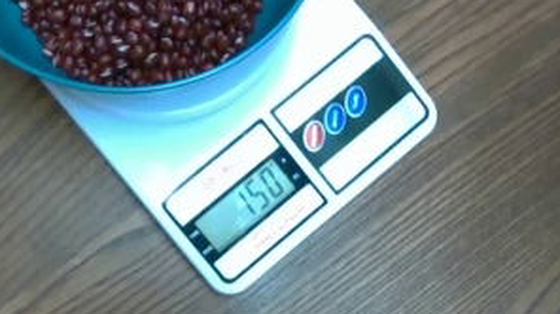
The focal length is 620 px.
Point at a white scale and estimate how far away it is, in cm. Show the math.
Pixel: (248, 150)
Edges: (137, 193), (361, 10)
Apparent size = √((361 - 137)² + (193 - 10)²) = 289 px
True size ≈ 15.1 cm
Depth = focal length × true size / apparent size = 620 × 15.1 / 289 = 32.4 cm
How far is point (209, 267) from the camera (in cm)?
31.3
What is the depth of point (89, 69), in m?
0.280
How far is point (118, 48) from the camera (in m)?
0.274
